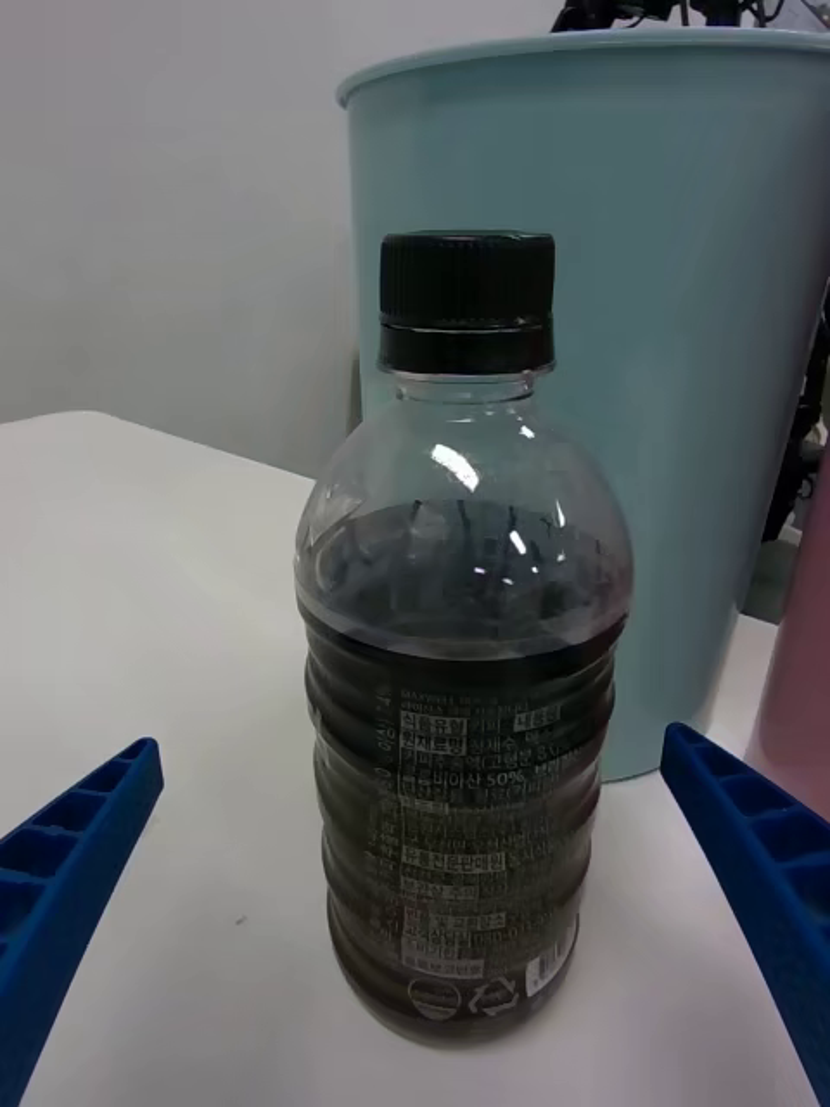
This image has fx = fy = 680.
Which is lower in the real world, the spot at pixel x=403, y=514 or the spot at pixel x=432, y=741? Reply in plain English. The one that's lower is the spot at pixel x=432, y=741.
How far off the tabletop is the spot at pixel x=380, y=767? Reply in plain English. Measured up from the tabletop, the spot at pixel x=380, y=767 is at 0.09 meters.
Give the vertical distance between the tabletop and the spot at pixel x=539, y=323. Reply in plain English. The spot at pixel x=539, y=323 is 0.17 meters above the tabletop.
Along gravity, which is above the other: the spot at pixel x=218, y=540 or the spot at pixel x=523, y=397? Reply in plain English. Of the spot at pixel x=218, y=540 and the spot at pixel x=523, y=397, the spot at pixel x=523, y=397 is higher.
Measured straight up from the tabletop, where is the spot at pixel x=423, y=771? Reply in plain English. The spot at pixel x=423, y=771 is 0.09 meters above the tabletop.
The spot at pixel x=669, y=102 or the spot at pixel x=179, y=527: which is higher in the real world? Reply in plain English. The one that's higher is the spot at pixel x=669, y=102.
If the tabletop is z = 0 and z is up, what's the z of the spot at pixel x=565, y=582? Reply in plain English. The spot at pixel x=565, y=582 is 0.13 meters above the tabletop.
